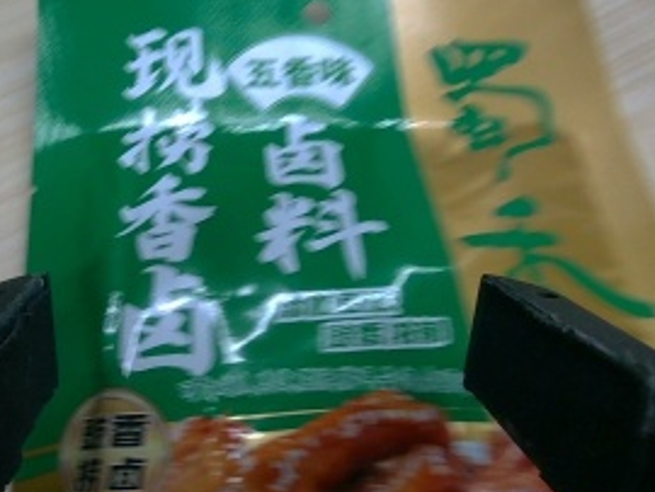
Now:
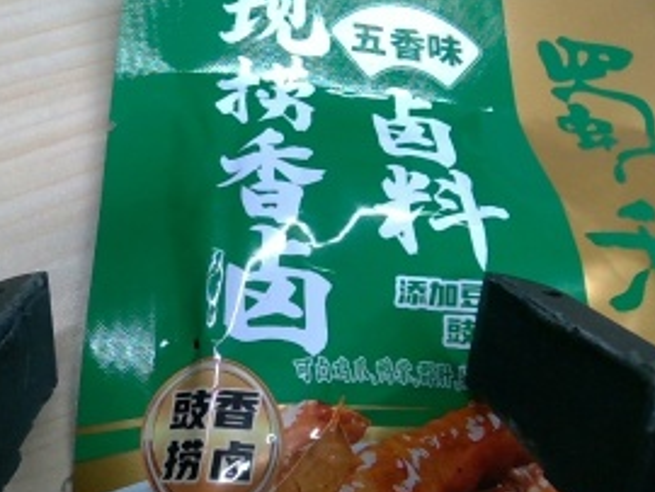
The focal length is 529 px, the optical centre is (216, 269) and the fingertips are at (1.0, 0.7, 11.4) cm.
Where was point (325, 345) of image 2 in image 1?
[210, 365]
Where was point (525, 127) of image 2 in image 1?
[411, 137]
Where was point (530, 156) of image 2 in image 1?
[412, 166]
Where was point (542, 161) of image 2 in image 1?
[424, 169]
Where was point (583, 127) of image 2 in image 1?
[474, 128]
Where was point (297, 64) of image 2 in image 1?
[196, 108]
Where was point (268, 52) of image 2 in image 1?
[168, 101]
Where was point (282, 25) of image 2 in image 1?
[181, 73]
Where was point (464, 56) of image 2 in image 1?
[357, 74]
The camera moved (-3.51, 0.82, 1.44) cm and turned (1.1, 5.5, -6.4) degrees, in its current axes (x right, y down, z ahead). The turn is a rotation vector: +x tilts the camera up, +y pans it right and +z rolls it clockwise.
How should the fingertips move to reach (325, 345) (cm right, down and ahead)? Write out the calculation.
Match in image 1: (210, 365)
Lens distortion: small
Corrected for the turn = (210, 365) rotated by (-1.1, -5.5, 6.4) degrees = (148, 372)
Parallax in x = 148 − 325 = -177 px
Pixels from centre = 148 − 216 = -68 px
Depth = (focal length × move right − pixels from centre × move ahead) ÷ parallax = (529 × (-3.51) − (-68) × 1.44) ÷ (-177) = (-1856.79 − (-97.92)) ÷ (-177) = -1758.87 ÷ (-177) = 9.9 cm
Right of the camera = (x − centre x) × depth ÷ focal length = (325 − 216) × 9.9 ÷ 529 = 2.0 cm
Down from the camera = (y − centre y) × depth ÷ focal length = (345 − 269) × 9.9 ÷ 529 = 1.4 cm
Offset = (right, down, depth) − fingertips = (2.0, 1.4, 9.9) − (1.0, 0.7, 11.4) = (1.0, 0.7, -1.5) cm
Between the fingers? yes
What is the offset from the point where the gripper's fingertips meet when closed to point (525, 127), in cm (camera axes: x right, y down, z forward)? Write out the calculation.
Match in image 1: (411, 137)
Lens distortion: small
Corrected for the turn = (411, 137) rotated by (-1.1, -5.5, 6.4) degrees = (367, 171)
Parallax in x = 367 − 525 = -158 px
Pixels from centre = 367 − 216 = 151 px
Depth = (focal length × move right − pixels from centre × move ahead) ÷ parallax = (529 × (-3.51) − 151 × 1.44) ÷ (-158) = (-1856.79 − 217.44) ÷ (-158) = -2074.23 ÷ (-158) = 13.1 cm
Right of the camera = (x − centre x) × depth ÷ focal length = (525 − 216) × 13.1 ÷ 529 = 7.7 cm
Down from the camera = (y − centre y) × depth ÷ focal length = (127 − 269) × 13.1 ÷ 529 = -3.5 cm
Offset = (right, down, depth) − fingertips = (7.7, -3.5, 13.1) − (1.0, 0.7, 11.4) = (6.7, -4.2, 1.7) cm
Between the fingers? no
